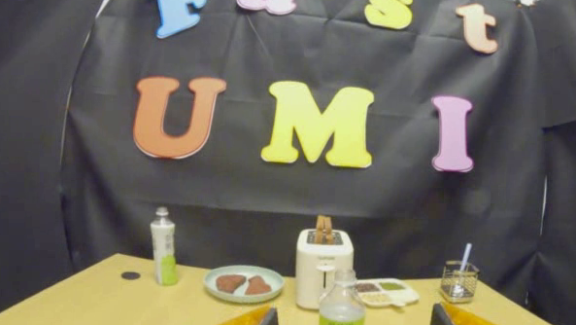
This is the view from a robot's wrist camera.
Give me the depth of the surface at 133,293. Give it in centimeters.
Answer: 60.4 cm.
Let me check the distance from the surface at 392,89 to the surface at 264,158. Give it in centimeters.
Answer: 49.7 cm.
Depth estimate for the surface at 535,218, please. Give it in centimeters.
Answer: 88.8 cm.
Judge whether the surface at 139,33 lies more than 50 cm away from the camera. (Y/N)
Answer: Y.
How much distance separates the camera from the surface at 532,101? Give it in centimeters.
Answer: 94.6 cm.
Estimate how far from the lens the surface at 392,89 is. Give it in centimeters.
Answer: 98.8 cm.
